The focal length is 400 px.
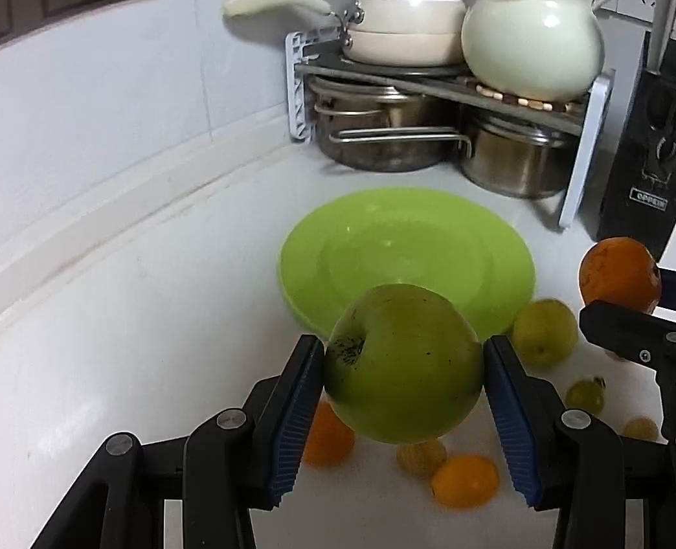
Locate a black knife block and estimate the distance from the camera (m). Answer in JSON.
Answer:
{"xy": [659, 152], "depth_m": 0.274}

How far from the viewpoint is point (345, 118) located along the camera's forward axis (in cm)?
45.6

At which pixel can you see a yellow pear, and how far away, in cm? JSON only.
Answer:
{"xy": [546, 329], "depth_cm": 24.0}

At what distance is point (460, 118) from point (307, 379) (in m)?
0.449

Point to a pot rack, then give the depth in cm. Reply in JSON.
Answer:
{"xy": [440, 88], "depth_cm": 37.5}

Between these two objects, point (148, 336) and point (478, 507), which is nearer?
point (478, 507)

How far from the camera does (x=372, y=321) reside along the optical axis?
10.8 centimetres

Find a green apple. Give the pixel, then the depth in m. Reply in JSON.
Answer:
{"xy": [405, 362], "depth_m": 0.098}

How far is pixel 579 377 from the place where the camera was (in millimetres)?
252

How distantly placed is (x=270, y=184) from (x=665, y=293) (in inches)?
17.45

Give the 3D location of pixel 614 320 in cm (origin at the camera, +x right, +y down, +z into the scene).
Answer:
(10.4, 2.0, 12.5)

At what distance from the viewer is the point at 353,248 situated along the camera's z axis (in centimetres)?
37.8

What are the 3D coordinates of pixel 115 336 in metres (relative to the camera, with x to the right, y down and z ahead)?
(-0.199, 0.058, 0.311)

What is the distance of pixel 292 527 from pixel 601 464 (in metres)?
0.196

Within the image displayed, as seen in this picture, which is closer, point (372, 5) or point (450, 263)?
point (450, 263)

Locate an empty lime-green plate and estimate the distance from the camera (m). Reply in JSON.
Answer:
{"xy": [407, 250], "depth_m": 0.373}

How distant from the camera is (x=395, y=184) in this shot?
1.573ft

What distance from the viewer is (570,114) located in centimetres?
32.2

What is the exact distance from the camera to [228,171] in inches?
20.44

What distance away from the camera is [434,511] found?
0.197 metres

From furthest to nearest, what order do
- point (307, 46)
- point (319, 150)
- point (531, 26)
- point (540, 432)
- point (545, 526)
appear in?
point (319, 150) > point (307, 46) > point (531, 26) > point (545, 526) > point (540, 432)

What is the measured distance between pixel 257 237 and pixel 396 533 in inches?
12.05
